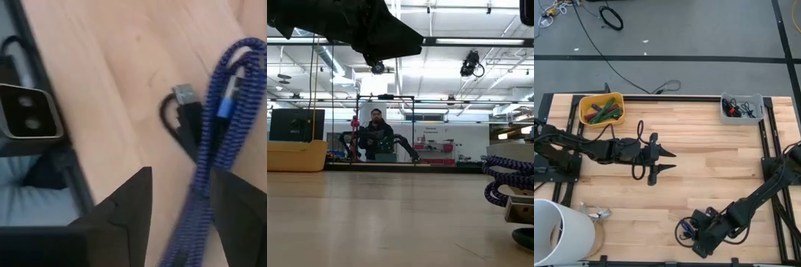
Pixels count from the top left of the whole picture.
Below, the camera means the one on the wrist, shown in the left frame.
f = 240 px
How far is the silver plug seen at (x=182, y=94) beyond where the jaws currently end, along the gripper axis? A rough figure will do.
0.05 metres ahead.
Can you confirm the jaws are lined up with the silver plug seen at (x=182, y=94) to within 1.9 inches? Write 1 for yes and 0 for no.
1
